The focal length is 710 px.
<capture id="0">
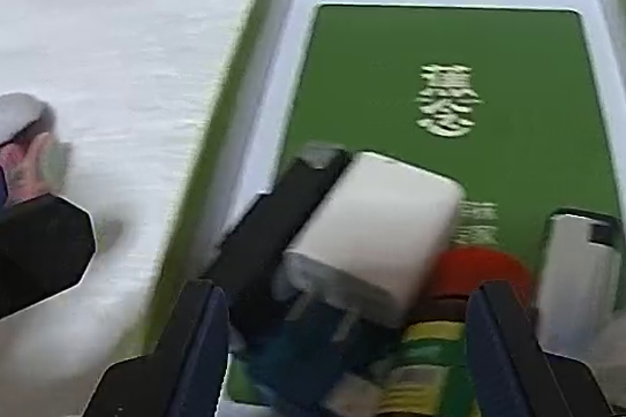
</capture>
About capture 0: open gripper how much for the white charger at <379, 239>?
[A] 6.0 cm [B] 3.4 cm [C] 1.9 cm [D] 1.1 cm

B

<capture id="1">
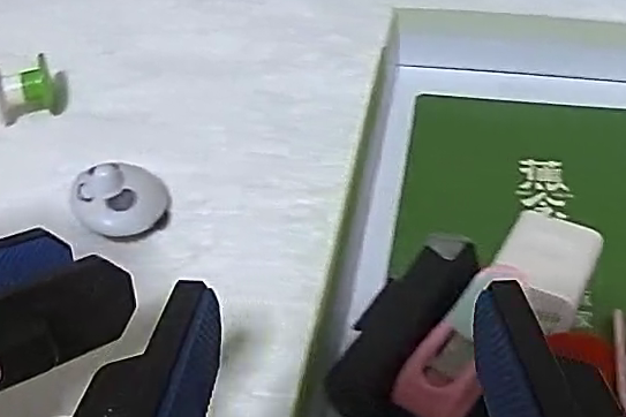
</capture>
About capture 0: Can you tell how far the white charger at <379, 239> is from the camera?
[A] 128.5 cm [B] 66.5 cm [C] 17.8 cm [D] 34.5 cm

C

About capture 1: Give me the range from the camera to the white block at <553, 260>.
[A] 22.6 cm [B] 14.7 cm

A

